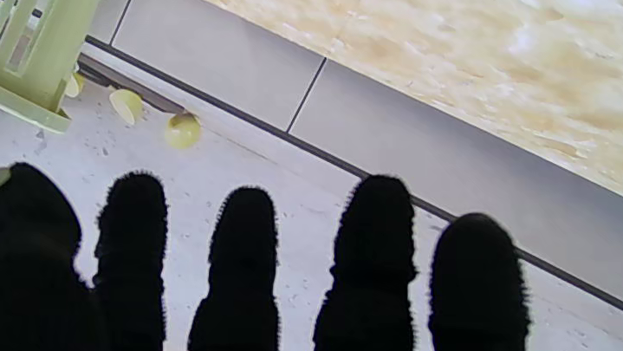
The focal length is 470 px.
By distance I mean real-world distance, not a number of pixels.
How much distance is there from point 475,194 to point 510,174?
42mm

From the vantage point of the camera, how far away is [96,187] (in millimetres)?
539

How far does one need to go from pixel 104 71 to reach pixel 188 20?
11.6 centimetres

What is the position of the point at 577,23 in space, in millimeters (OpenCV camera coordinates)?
(139, -79, 286)

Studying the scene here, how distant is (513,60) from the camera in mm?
355

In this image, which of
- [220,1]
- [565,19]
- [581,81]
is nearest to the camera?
[565,19]

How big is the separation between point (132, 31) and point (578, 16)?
44.7 centimetres

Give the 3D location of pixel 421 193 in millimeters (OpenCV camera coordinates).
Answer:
(118, 22, 547)

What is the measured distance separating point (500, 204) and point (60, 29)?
46.3 cm

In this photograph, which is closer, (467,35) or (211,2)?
(467,35)

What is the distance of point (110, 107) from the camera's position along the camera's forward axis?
21.32 inches

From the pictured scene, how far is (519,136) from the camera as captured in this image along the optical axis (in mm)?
485

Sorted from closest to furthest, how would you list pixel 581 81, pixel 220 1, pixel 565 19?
pixel 565 19, pixel 581 81, pixel 220 1

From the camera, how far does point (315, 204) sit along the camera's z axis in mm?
543

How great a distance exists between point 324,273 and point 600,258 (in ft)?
0.952

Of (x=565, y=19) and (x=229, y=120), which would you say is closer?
(x=565, y=19)

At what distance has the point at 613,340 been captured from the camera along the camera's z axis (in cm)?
54.4

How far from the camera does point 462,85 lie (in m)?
0.436

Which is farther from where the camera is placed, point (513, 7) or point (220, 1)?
point (220, 1)

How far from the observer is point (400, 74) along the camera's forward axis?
474 millimetres

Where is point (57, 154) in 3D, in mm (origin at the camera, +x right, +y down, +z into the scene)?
(-308, -27, 540)

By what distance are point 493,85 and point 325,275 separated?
0.847ft

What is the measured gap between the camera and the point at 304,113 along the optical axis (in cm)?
54.7
